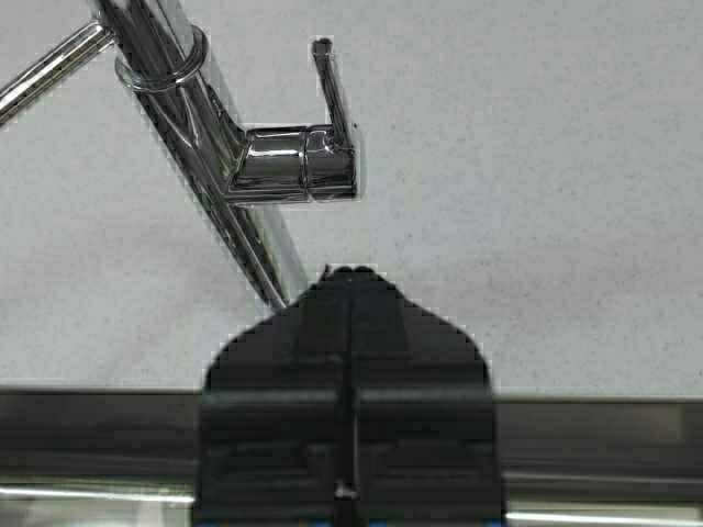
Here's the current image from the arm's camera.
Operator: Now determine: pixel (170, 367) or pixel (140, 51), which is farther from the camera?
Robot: pixel (170, 367)
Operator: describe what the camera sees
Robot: A black gripper is in front of a shiny chrome faucet with a lever, against a pale speckled surface with a metallic strip along the bottom.
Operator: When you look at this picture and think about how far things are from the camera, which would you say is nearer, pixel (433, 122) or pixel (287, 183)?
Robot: pixel (287, 183)
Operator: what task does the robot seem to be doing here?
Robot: It may be moving in to operate the faucet, but the task isn't certain from this one image.
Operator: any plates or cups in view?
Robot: No, there are no plates or cups in view.
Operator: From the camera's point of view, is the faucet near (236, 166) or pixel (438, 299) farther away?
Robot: pixel (438, 299)
